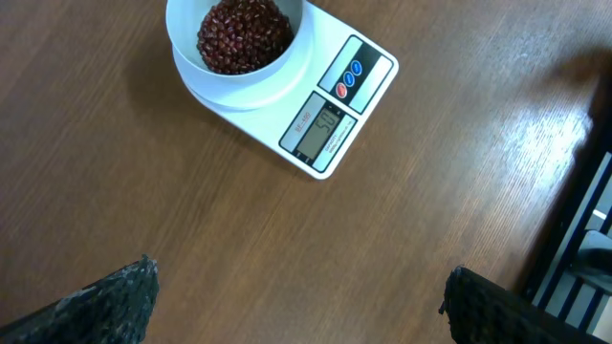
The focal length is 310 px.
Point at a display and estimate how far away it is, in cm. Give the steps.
Location: (326, 122)
Edge pixels: (305, 154), (332, 112)
Size in the image = sqrt((332 - 305)**2 + (154 - 112)**2) = 50 px
Real size ~ 5.1 cm
Depth = focal length * real size / size in the image = 310 * 5.1 / 50 = 31.6 cm
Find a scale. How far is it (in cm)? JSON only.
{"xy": [302, 110], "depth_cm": 31.9}
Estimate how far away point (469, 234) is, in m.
0.320
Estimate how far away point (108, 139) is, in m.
0.346
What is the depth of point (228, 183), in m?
0.335
